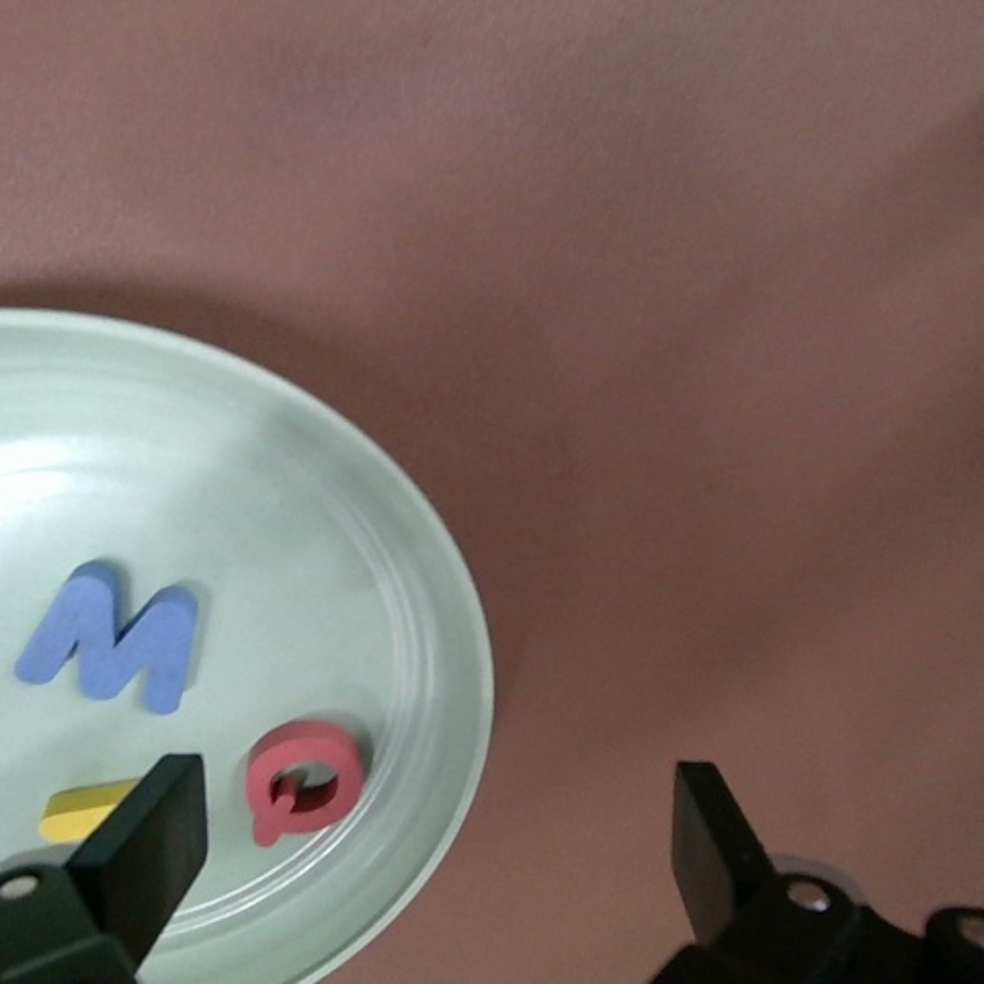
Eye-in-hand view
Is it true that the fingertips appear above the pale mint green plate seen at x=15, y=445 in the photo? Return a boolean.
false
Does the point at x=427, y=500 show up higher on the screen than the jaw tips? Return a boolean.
true
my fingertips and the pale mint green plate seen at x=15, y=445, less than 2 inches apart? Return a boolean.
false
